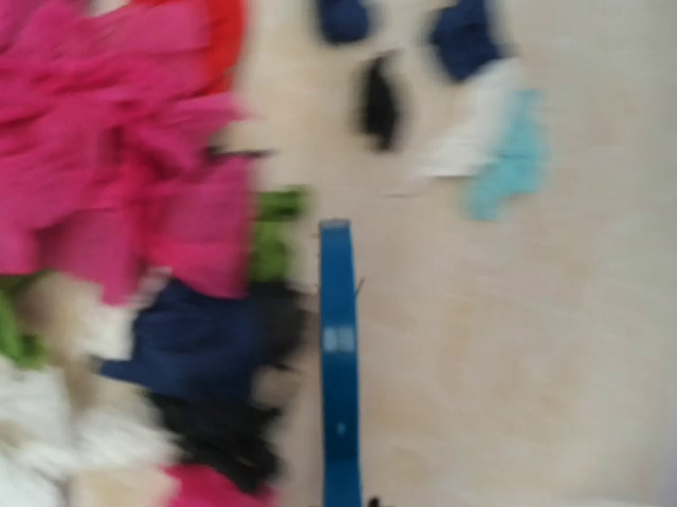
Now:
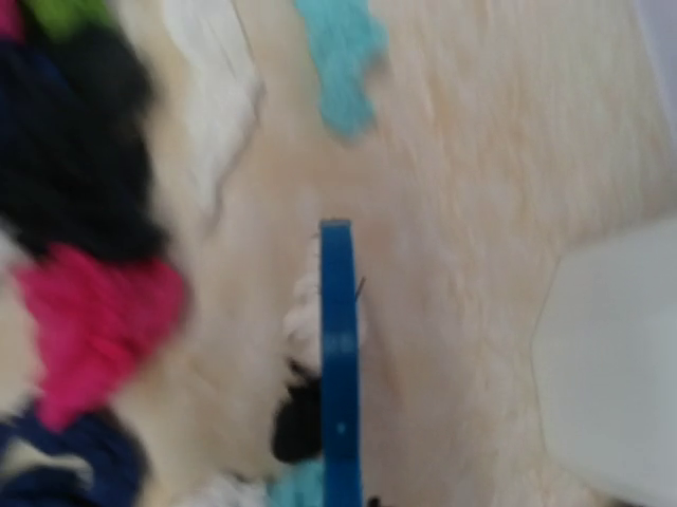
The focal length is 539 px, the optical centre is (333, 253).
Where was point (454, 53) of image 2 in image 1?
[541, 326]
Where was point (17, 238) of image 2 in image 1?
[176, 441]
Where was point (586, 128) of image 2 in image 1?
[618, 399]
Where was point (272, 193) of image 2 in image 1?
[368, 431]
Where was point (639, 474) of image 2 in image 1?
out of view
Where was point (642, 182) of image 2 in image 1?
[645, 448]
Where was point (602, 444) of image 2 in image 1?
out of view
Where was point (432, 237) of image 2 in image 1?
[468, 481]
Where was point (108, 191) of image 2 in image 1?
[258, 423]
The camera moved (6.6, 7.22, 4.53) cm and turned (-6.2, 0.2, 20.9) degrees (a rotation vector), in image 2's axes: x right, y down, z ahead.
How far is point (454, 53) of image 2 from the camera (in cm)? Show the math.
In image 1: (541, 326)
Lens distortion: too large to triangulate
Depth ≈ 28.4 cm
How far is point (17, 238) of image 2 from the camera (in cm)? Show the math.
In image 1: (176, 441)
Lens distortion: too large to triangulate
Depth ≈ 15.8 cm
